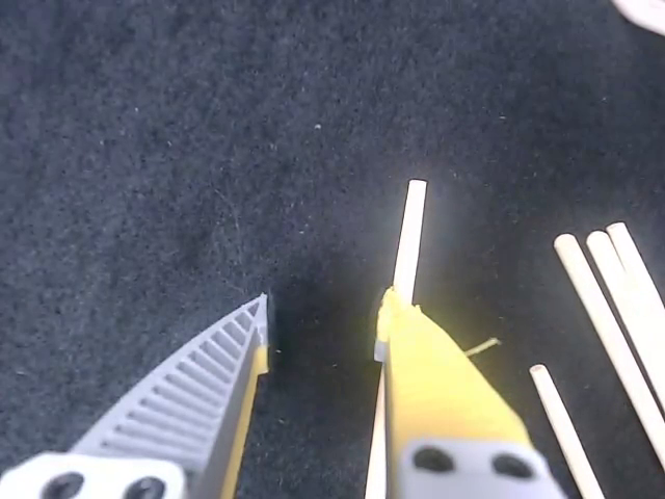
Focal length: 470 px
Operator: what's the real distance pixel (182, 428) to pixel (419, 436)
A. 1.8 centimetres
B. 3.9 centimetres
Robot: B.
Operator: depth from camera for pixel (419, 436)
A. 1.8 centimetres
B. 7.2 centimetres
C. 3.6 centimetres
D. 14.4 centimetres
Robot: B.
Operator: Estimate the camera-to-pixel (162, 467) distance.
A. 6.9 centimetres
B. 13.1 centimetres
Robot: A.
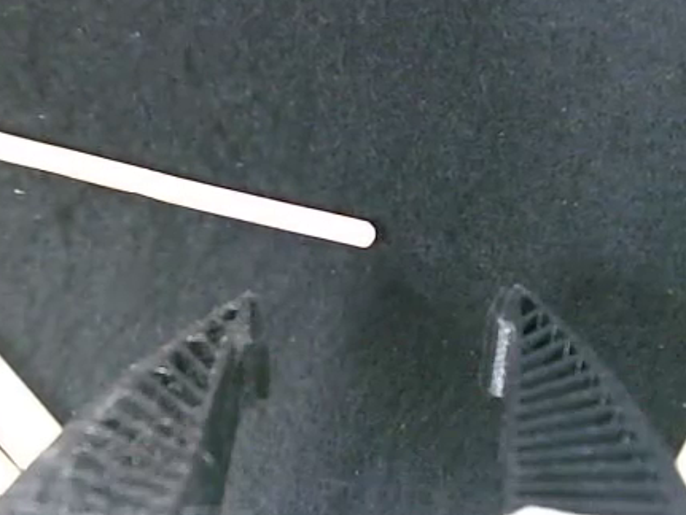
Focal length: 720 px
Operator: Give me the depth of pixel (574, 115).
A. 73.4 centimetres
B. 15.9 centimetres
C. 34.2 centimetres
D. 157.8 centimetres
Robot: B.
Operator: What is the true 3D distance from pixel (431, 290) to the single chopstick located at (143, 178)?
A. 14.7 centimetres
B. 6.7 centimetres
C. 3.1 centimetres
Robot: B.
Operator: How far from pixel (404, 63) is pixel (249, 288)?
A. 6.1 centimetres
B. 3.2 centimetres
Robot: A.
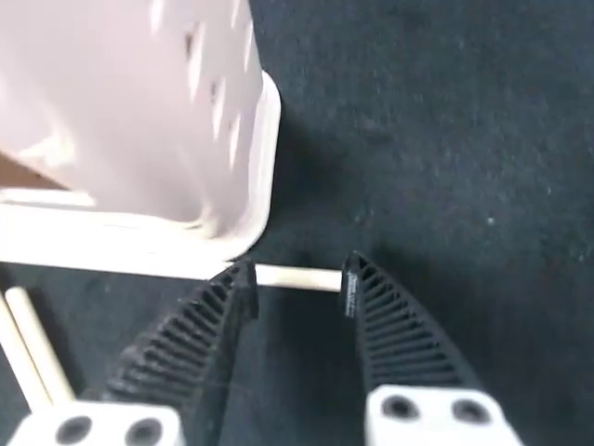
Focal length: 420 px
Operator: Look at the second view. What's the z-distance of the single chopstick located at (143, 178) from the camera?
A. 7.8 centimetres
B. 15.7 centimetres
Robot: B.
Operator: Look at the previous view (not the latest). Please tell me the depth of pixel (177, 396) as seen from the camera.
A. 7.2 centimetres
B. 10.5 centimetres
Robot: B.
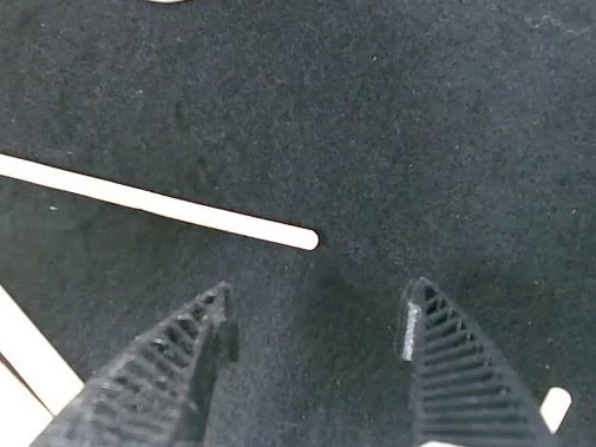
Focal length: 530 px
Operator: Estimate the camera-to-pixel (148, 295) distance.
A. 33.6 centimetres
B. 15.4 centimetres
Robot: B.
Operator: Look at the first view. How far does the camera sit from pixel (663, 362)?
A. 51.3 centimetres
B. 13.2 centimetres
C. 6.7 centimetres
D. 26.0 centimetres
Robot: B.
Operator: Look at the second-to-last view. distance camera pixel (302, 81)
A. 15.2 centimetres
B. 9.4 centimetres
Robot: A.
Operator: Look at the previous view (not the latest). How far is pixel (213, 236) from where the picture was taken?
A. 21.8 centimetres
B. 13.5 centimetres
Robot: B.
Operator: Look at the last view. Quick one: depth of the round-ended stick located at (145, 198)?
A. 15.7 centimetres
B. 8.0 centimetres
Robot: A.
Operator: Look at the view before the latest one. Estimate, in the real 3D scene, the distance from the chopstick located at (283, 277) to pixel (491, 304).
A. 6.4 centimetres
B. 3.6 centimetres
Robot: A.
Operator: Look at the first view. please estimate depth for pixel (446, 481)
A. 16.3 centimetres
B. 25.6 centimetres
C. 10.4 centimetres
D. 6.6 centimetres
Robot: D.
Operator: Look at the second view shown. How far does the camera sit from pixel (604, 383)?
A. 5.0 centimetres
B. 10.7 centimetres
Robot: B.
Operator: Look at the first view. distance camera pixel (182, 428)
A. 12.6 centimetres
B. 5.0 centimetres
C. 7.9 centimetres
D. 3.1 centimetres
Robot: C.
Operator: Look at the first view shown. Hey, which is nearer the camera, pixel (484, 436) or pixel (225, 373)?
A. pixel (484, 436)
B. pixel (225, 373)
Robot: A.
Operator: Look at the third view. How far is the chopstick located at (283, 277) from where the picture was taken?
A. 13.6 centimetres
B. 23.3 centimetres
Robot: A.
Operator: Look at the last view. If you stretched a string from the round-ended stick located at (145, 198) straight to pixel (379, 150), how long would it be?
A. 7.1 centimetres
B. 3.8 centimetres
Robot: A.
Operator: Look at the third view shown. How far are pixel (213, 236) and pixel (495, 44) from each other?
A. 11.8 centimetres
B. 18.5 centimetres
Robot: A.
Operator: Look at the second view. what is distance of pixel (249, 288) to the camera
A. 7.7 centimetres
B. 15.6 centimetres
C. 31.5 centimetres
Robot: B.
